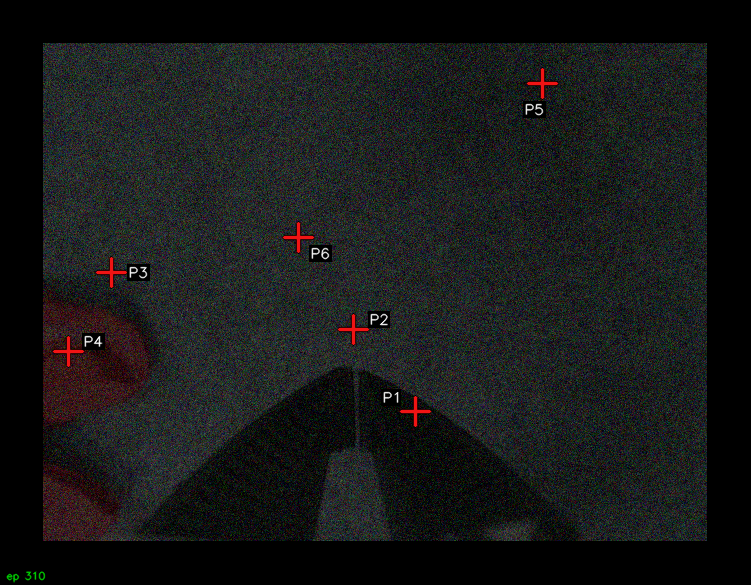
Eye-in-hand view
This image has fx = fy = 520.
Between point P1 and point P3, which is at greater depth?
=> point P3
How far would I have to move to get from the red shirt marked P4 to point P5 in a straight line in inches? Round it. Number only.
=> 9
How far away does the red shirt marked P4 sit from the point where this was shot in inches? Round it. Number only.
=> 9
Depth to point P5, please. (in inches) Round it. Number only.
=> 8
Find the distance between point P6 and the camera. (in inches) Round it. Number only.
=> 9
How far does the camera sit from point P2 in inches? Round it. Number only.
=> 9
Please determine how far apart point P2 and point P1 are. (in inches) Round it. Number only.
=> 5
